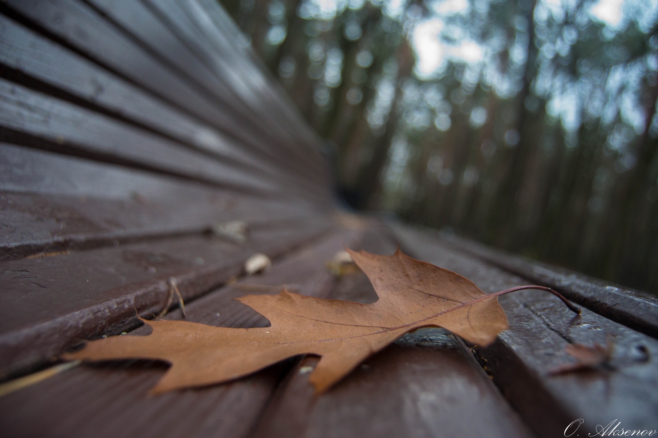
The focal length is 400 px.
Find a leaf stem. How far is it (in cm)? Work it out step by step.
Position in the image: (542, 288)
Opposite edges: (493, 294), (580, 307)
Span in pixels = √((580 - 493)² + (307 - 294)²) = 88 px
Real span ≈ 2.8 cm
Depth = focal length × real span / span in pixels = 400 × 2.8 / 88 = 12.7 cm
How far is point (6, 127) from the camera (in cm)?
15.3
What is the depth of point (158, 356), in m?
0.097
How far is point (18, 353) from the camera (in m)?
0.089
